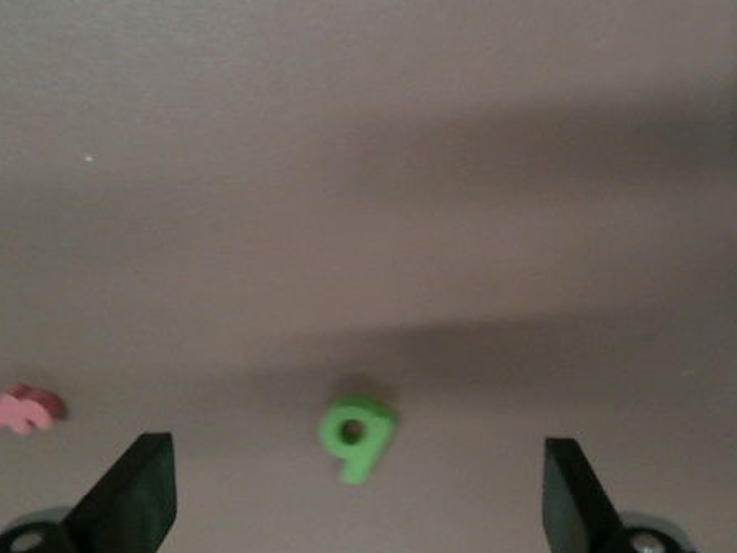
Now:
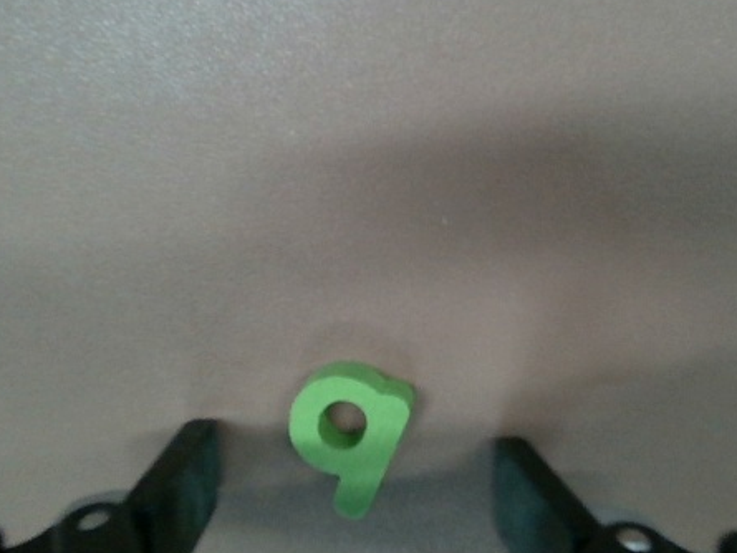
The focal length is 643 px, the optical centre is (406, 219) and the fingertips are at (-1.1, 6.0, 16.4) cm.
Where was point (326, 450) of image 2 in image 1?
[338, 443]
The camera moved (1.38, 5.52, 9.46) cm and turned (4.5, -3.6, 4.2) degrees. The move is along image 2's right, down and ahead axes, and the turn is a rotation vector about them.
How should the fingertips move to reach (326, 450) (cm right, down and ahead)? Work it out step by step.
Same point in image 1: (338, 443)
Lens distortion: small
With the camera's turn undone = (338, 443) rotated by (-4.5, 3.6, -4.2) degrees = (396, 503)
Shift in x = 396 - 326 = 70 px
Pixels from centre = 396 - 406 = -10 px
Depth = (focal length × move right - pixels from centre × move ahead) / shift = (643 × 1.38 - (-10) × 9.46) / 70 = (887.34 - (-94.6)) / 70 = 981.94 / 70 = 14.0 cm
Right of the camera = (x - centre x) × depth / focal length = (326 - 406) × 14.0 / 643 = -1.7 cm
Down from the camera = (y - centre y) × depth / focal length = (450 - 219) × 14.0 / 643 = 5.0 cm
From the fingertips = (right, down, depth) - fingertips = (-1.7, 5.0, 14.0) - (-1.1, 6.0, 16.4) = (-0.6, -1.0, -2.4) cm
Would closing now pinch that exact spot? maybe
